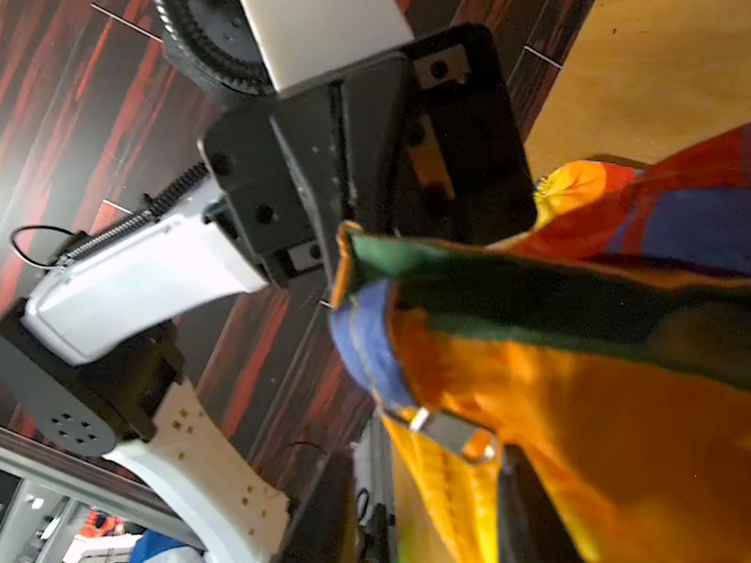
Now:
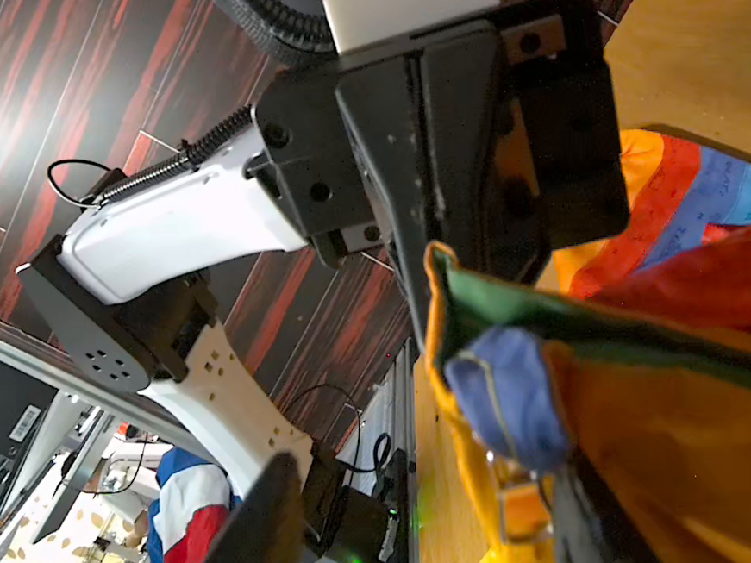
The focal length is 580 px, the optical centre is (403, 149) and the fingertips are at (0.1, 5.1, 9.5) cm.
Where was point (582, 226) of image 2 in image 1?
[498, 224]
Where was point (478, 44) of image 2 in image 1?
[388, 69]
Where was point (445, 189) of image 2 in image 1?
[357, 182]
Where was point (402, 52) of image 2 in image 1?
[326, 82]
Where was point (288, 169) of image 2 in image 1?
[235, 196]
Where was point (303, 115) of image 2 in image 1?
[243, 141]
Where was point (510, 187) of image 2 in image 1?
[429, 191]
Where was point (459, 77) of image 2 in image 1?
[373, 96]
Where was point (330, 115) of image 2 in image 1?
[267, 140]
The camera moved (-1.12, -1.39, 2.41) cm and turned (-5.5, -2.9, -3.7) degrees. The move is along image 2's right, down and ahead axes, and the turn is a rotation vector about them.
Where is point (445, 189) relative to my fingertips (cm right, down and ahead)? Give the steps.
In image 1: (357, 182)
Lens distortion: small
Corrected for the turn = (357, 182) rotated by (5.5, 2.9, 3.7) degrees = (386, 124)
Disparity in y = 124 - 189 = -65 px
Pixels from centre = 124 - 149 = -25 px
Depth = (focal length * move down - pixels from centre * move ahead) / disparity = (580 * (-1.39) - (-25) * 2.41) / (-65) = (-806.2 - (-60.25)) / (-65) = -745.95 / (-65) = 11.5 cm
Right of the camera = (x - centre x) * depth / focal length = (445 - 403) * 11.5 / 580 = 0.8 cm
Down from the camera = (y - centre y) * depth / focal length = (189 - 149) * 11.5 / 580 = 0.8 cm
From the fingertips = (right, down, depth) - fingertips = (0.8, 0.8, 11.5) - (0.1, 5.1, 9.5) = (0.7, -4.3, 2.0) cm
Between the fingers? no
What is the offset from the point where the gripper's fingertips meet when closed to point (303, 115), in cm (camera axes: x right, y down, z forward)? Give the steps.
In image 1: (243, 141)
Lens distortion: small
Corrected for the turn = (243, 141) rotated by (5.5, 2.9, 3.7) degrees = (276, 76)
Disparity in y = 76 - 115 = -39 px
Pixels from centre = 76 - 149 = -73 px
Depth = (focal length * move down - pixels from centre * move ahead) / disparity = (580 * (-1.39) - (-73) * 2.41) / (-39) = (-806.2 - (-175.93)) / (-39) = -630.27 / (-39) = 16.2 cm
Right of the camera = (x - centre x) * depth / focal length = (303 - 403) * 16.2 / 580 = -2.8 cm
Down from the camera = (y - centre y) * depth / focal length = (115 - 149) * 16.2 / 580 = -0.9 cm
From the fingertips = (right, down, depth) - fingertips = (-2.8, -0.9, 16.2) - (0.1, 5.1, 9.5) = (-2.9, -6.0, 6.7) cm
Between the fingers? no
